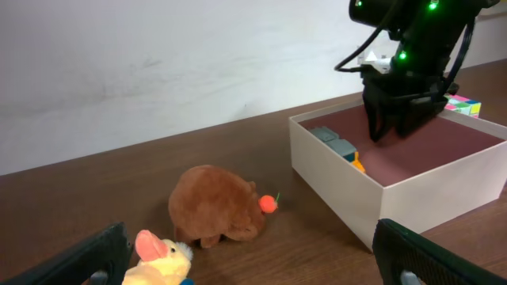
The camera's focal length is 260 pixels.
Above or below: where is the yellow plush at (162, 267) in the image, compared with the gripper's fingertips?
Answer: Below
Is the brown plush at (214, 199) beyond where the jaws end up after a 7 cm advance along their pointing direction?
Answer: Yes
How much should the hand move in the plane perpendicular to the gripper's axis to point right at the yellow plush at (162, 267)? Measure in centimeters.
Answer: Left 8.6 cm and down 14.0 cm
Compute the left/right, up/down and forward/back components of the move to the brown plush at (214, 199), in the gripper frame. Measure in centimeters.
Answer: Left 4.4 cm, down 10.8 cm and forward 15.7 cm
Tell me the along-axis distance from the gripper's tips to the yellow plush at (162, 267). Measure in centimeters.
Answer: 9.4 cm
